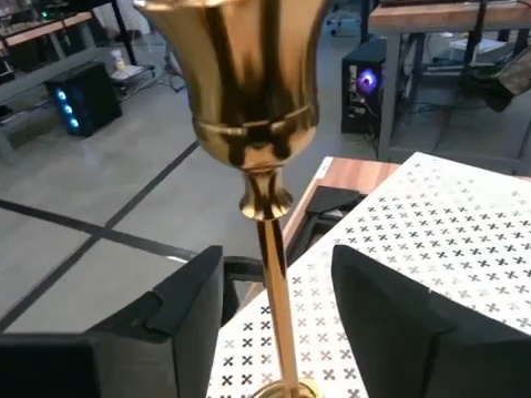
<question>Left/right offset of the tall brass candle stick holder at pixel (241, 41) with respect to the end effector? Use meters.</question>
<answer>0.011 meters left.</answer>
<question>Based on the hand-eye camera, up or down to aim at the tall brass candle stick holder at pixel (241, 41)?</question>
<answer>Up.</answer>
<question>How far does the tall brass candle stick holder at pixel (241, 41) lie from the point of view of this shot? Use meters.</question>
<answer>0.067 meters.</answer>
